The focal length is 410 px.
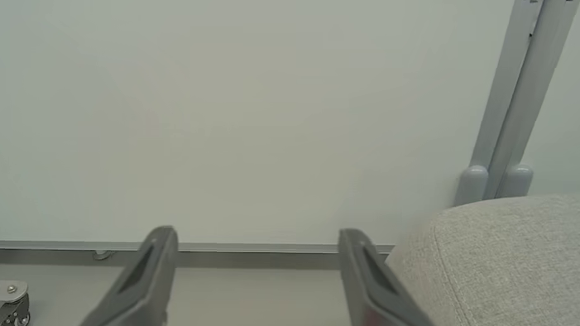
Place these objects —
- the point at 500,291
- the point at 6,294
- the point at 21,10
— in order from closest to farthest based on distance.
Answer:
the point at 500,291, the point at 21,10, the point at 6,294

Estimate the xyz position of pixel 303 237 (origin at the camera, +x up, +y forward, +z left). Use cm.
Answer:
(-13.3, 70.7, -2.3)

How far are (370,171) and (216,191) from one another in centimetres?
24.7

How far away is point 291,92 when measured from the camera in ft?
1.924

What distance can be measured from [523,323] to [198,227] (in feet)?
1.750

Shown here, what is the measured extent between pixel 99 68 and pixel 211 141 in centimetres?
18.8

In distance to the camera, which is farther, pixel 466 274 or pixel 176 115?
pixel 176 115

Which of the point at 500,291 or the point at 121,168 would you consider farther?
the point at 121,168

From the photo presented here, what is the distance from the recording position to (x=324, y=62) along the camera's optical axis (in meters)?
0.568

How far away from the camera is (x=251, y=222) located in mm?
693

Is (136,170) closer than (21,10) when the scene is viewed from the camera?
No

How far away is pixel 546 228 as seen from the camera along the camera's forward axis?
32.8 centimetres

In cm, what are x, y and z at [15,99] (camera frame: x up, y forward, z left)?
(9.7, 57.6, 41.3)

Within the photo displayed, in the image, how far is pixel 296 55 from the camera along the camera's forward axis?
22.15 inches

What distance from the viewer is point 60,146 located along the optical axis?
0.615 m

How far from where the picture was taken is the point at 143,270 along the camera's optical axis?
0.088 meters

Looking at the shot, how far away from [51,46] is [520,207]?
0.590 m

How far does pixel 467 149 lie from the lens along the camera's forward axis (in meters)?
0.634

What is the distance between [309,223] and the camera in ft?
2.276

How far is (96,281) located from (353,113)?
560 millimetres

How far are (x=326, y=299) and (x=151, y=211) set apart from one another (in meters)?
0.342

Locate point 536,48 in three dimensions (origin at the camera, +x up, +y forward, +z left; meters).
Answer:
(0.146, 0.572, -0.316)

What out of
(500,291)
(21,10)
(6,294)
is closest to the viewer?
(500,291)
